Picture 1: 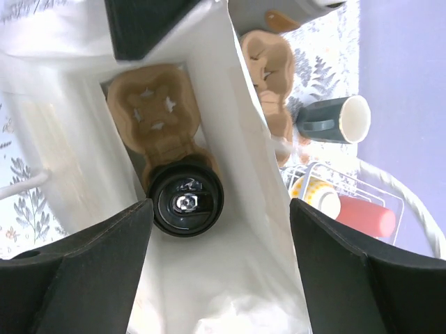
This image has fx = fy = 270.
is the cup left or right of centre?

right

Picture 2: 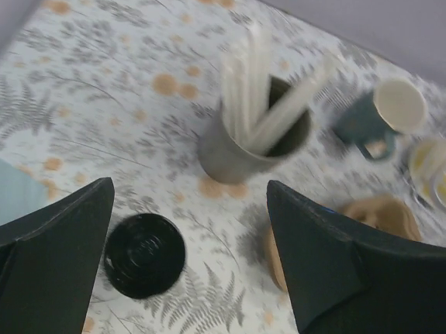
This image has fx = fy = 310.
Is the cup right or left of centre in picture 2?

right

